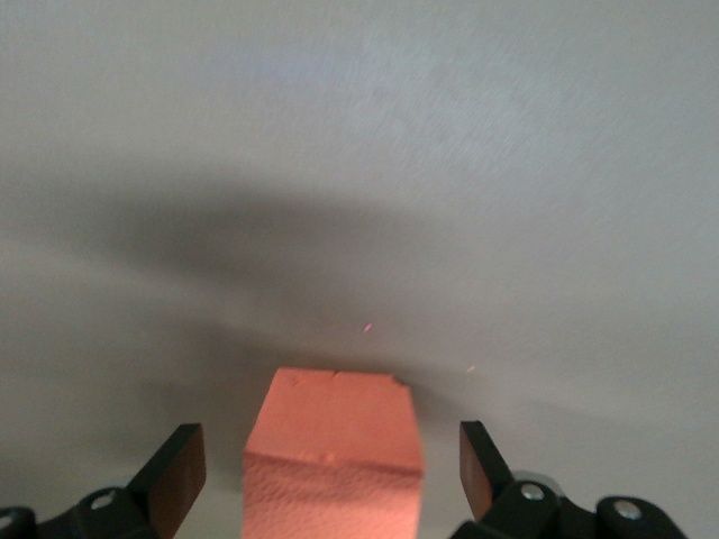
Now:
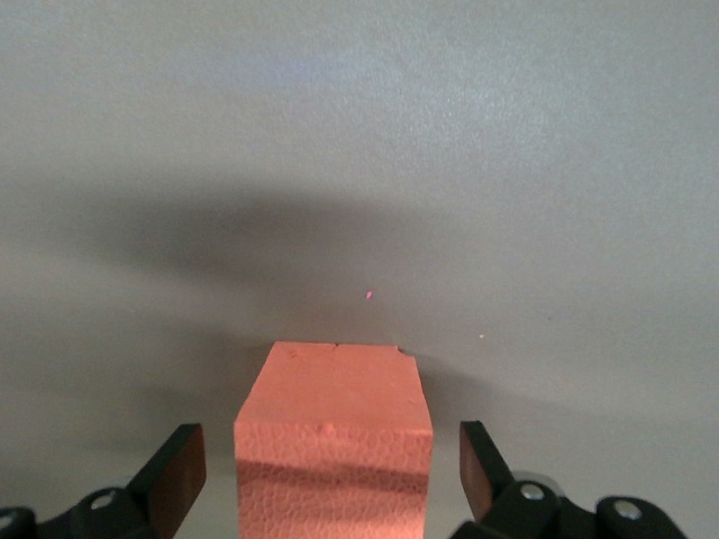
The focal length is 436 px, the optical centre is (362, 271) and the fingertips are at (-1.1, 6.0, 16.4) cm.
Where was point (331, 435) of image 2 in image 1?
[332, 464]
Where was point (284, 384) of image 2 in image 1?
[288, 412]
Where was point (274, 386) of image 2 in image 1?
[279, 414]
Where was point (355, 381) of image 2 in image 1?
[353, 411]
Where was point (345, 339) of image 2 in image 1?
[343, 365]
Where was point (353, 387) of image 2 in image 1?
[351, 418]
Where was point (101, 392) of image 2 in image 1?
[102, 389]
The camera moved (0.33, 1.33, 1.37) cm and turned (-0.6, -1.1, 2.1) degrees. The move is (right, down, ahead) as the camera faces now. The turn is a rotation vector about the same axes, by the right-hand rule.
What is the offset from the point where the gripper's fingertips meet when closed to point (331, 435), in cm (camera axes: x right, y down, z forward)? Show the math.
Same point in image 1: (332, 464)
Lens distortion: small
With the camera's turn undone = (332, 464) rotated by (0.6, 1.1, -2.1) degrees = (347, 459)
Parallax in y = 459 - 435 = 24 px
Pixels from centre = 459 - 271 = 188 px
Depth = (focal length * move down - pixels from centre * move ahead) / parallax = (436 * 1.33 - 188 * 1.37) / 24 = (579.88 - 257.56) / 24 = 322.32 / 24 = 13.4 cm
Right of the camera = (x - centre x) * depth / focal length = (331 - 362) * 13.4 / 436 = -1.0 cm
Down from the camera = (y - centre y) * depth / focal length = (435 - 271) * 13.4 / 436 = 5.0 cm
Offset = (right, down, depth) - fingertips = (-1.0, 5.0, 13.4) - (-1.1, 6.0, 16.4) = (0.1, -1.0, -3.0) cm
Would the fingertips close on that exact spot? maybe
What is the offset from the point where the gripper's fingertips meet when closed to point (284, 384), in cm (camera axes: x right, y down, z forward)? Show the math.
Same point in image 1: (288, 412)
Lens distortion: small
With the camera's turn undone = (288, 412) rotated by (0.6, 1.1, -2.1) degrees = (302, 409)
Parallax in y = 409 - 384 = 25 px
Pixels from centre = 409 - 271 = 138 px
Depth = (focal length * move down - pixels from centre * move ahead) / parallax = (436 * 1.33 - 138 * 1.37) / 25 = (579.88 - 189.06) / 25 = 390.82 / 25 = 15.6 cm
Right of the camera = (x - centre x) * depth / focal length = (284 - 362) * 15.6 / 436 = -2.8 cm
Down from the camera = (y - centre y) * depth / focal length = (384 - 271) * 15.6 / 436 = 4.0 cm
Offset = (right, down, depth) - fingertips = (-2.8, 4.0, 15.6) - (-1.1, 6.0, 16.4) = (-1.7, -2.0, -0.8) cm
Would the fingertips close on that exact spot? no
